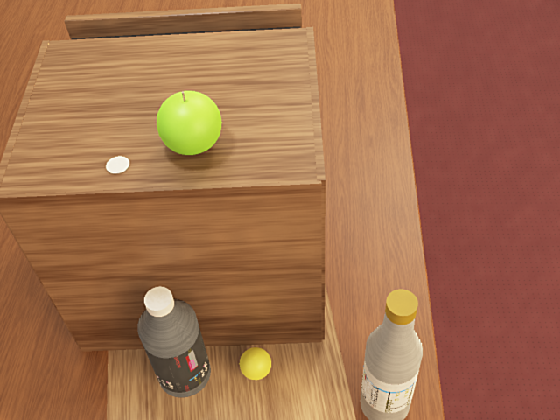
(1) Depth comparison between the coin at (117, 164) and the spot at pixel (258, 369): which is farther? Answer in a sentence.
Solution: In terms of distance to the camera, between the coin at (117, 164) and the spot at pixel (258, 369) the larger belongs to the spot at pixel (258, 369).
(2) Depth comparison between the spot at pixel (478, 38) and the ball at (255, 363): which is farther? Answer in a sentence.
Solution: In terms of distance to the camera, between the spot at pixel (478, 38) and the ball at (255, 363) the larger belongs to the spot at pixel (478, 38).
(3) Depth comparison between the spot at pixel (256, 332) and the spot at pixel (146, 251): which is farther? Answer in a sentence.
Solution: In terms of distance to the camera, between the spot at pixel (256, 332) and the spot at pixel (146, 251) the larger belongs to the spot at pixel (256, 332).
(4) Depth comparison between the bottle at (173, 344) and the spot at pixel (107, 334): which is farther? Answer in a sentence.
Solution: In terms of distance to the camera, between the bottle at (173, 344) and the spot at pixel (107, 334) the larger belongs to the spot at pixel (107, 334).
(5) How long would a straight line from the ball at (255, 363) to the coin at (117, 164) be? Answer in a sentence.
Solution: The straight-line distance between the ball at (255, 363) and the coin at (117, 164) is 309 millimetres.
